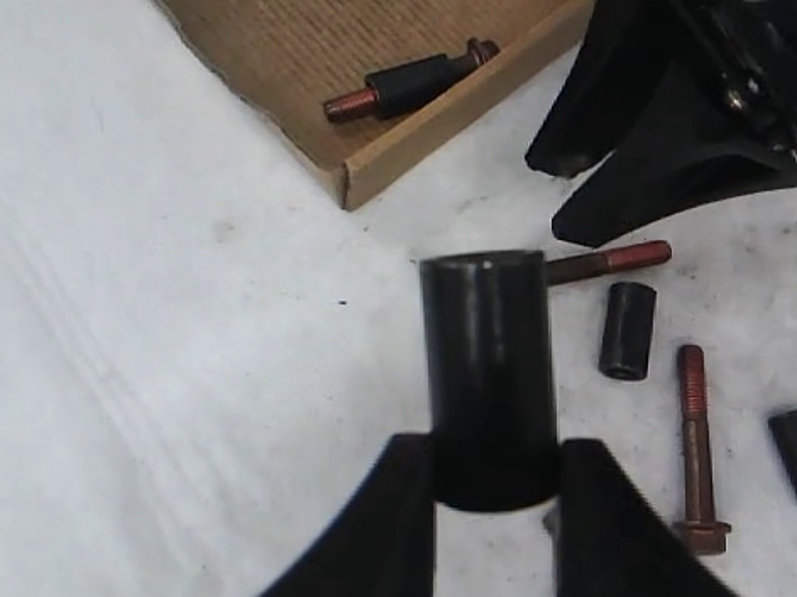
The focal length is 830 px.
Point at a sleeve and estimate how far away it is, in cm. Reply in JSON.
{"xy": [488, 379], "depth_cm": 10.9}
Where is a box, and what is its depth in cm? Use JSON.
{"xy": [406, 147], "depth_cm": 30.5}
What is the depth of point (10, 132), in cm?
31.8
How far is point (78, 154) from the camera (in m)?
0.318
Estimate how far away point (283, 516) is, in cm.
28.0
